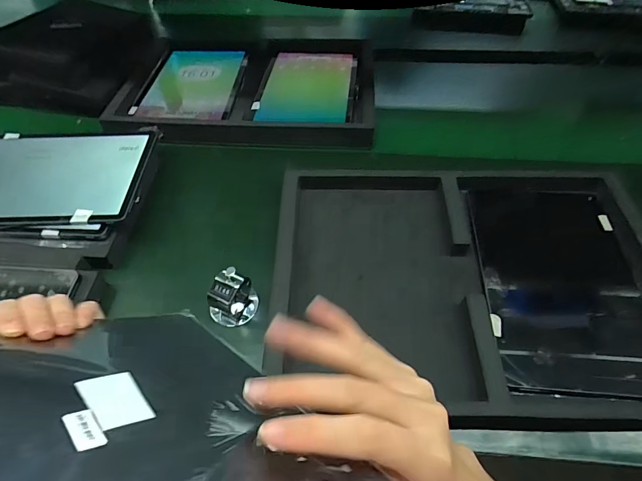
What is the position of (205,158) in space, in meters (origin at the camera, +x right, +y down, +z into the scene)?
(-0.175, -0.125, 0.563)

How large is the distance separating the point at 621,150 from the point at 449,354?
694 mm

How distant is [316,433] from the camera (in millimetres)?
158

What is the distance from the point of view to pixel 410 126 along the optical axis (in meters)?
0.708

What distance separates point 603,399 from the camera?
348mm

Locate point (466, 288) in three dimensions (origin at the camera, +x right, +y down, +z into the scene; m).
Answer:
(0.158, 0.052, 0.404)

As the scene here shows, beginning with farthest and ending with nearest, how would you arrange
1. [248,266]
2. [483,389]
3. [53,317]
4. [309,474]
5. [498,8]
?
[498,8] → [248,266] → [483,389] → [53,317] → [309,474]

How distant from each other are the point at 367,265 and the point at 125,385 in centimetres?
28.7

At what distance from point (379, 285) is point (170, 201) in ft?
1.012

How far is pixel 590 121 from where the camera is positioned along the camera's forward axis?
931 millimetres

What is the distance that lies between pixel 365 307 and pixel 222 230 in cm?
21.3

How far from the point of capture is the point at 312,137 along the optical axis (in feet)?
1.906

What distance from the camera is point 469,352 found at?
0.359 m

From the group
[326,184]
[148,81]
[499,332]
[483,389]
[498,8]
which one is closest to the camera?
[483,389]

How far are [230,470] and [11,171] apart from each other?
559 mm

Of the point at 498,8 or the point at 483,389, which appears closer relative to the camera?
the point at 483,389

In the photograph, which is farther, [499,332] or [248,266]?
[248,266]

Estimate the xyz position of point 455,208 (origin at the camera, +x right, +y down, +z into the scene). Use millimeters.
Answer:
(169, -41, 469)

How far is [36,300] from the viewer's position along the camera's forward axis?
0.887ft

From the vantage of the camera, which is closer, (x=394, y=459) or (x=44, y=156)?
(x=394, y=459)

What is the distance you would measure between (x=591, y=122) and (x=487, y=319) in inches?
32.52

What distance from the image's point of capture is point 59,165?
0.513 m

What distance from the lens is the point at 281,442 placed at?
156mm
